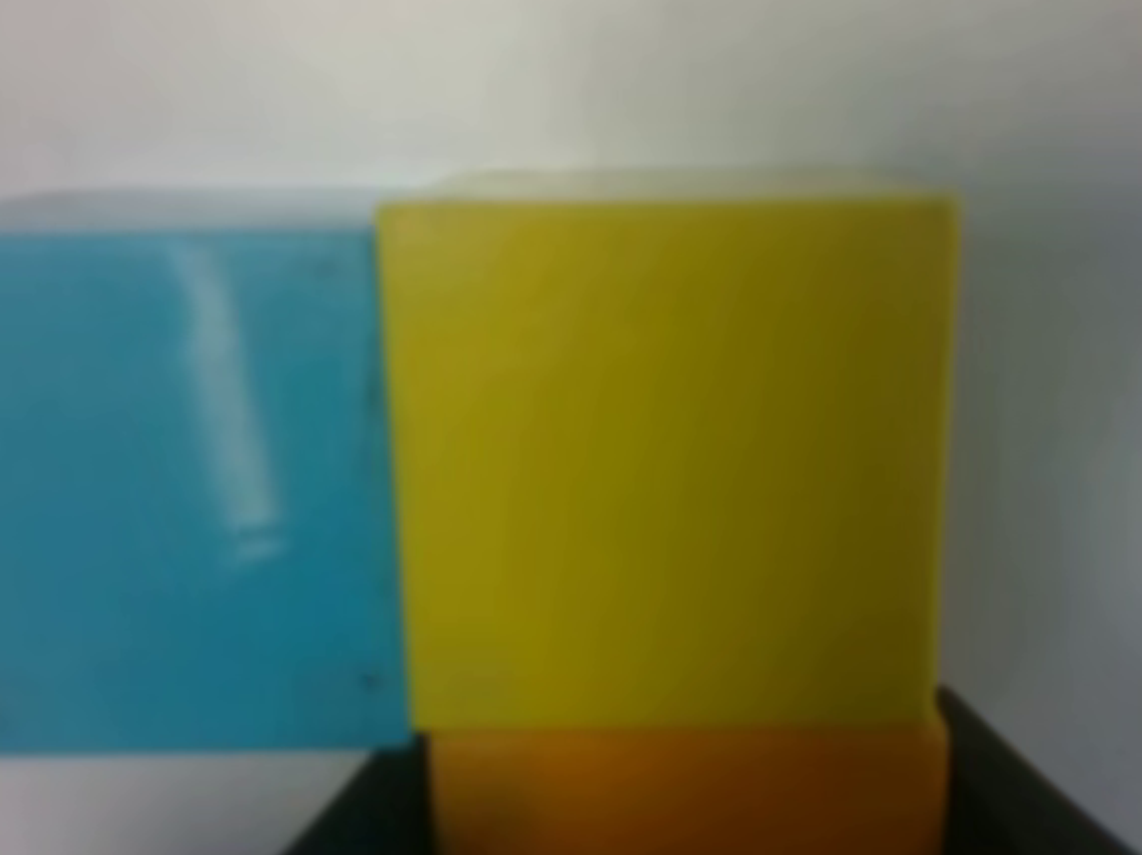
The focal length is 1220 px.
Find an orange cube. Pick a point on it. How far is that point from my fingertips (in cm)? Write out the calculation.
Where the fingertips would meet: pixel (653, 755), depth ~ 12.0 cm
Orange cube: pixel (683, 829), depth ~ 10.2 cm
Forward = object depth - fingertip depth = 10.2 - 12.0 = -1.8 cm
Right of the fingertips ~ 0.2 cm
Down from the fingertips ~ 0.2 cm
Total distance = sqrt(forward**2 + right**2 + down**2) = sqrt((-1.8)**2 + 0.2**2 + 0.2**2) = 1.8 cm
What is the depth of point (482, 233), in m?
0.088
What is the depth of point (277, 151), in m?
0.116
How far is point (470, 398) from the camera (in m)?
0.092
